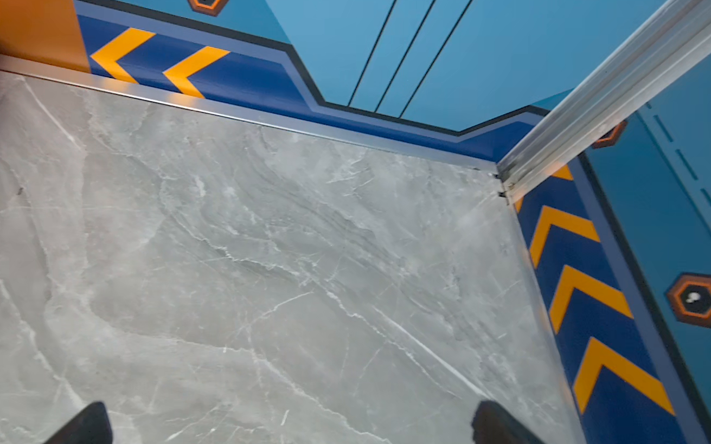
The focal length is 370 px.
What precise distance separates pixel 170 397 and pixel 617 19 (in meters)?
0.54

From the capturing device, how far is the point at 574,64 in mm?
461

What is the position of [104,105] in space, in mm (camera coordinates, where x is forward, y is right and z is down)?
(358, -277, -121)

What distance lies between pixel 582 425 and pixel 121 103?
2.024ft

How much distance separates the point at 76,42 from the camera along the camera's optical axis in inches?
14.21

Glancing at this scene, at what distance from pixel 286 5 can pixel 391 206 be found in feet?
0.77

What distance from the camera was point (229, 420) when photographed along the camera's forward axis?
0.911ft

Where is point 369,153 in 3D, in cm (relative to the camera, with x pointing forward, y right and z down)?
(47.2, 1.3, -8.2)

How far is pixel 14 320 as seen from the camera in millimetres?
244

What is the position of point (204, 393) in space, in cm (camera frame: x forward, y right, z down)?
(27.9, -12.2, 12.9)

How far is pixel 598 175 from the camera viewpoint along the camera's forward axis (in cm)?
49.0

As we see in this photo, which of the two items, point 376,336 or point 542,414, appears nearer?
point 376,336

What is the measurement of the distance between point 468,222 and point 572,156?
162 mm

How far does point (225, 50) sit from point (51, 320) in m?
0.31

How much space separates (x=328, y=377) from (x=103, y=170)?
28.5 cm

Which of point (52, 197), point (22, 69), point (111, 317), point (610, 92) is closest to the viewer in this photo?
point (111, 317)

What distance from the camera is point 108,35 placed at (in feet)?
1.18

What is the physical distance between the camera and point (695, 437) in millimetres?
377

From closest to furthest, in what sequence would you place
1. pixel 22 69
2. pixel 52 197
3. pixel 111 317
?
1. pixel 111 317
2. pixel 52 197
3. pixel 22 69

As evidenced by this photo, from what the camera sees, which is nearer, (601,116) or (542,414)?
(542,414)

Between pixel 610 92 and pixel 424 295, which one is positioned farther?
pixel 610 92

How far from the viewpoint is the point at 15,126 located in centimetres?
30.9

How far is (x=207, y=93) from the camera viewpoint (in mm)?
437
